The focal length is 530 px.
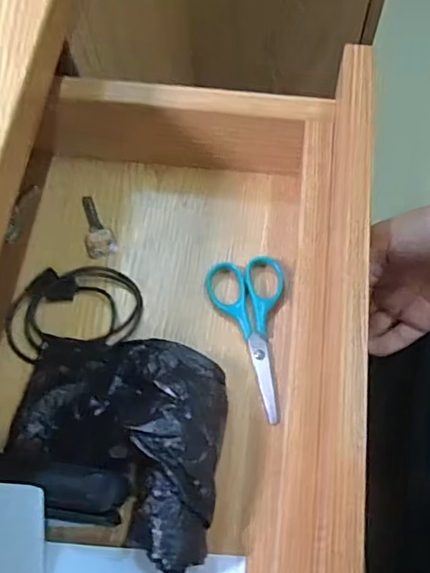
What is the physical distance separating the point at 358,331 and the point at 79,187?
247mm

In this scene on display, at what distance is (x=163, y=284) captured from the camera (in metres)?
0.369

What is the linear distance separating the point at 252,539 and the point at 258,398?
0.272ft

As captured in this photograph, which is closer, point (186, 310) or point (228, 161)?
point (186, 310)

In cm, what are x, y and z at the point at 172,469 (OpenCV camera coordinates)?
(-2.3, 9.9, 28.4)

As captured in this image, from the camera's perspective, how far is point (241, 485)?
12.36 inches

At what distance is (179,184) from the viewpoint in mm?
409

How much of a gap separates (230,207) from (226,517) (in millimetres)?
215

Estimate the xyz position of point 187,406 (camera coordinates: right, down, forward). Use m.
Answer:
(-0.015, 0.068, 0.297)

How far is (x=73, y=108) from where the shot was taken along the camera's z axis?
37.4 centimetres

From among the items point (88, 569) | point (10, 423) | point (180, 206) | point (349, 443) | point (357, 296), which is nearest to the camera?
point (349, 443)

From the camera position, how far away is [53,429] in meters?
0.326

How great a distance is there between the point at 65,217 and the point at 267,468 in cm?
22.7

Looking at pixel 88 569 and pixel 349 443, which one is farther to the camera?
pixel 88 569

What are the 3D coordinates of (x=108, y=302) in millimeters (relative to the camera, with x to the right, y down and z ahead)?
(-71, 12, 365)

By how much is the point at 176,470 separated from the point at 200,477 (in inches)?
0.53

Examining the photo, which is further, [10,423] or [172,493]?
[10,423]

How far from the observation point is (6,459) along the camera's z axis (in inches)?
12.08

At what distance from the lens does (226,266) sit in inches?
14.34

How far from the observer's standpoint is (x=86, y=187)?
1.338 ft

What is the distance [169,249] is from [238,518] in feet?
0.607

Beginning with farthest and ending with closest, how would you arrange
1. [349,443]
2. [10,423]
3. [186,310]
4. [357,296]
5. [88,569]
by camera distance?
[186,310]
[10,423]
[88,569]
[357,296]
[349,443]

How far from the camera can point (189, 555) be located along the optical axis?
274mm
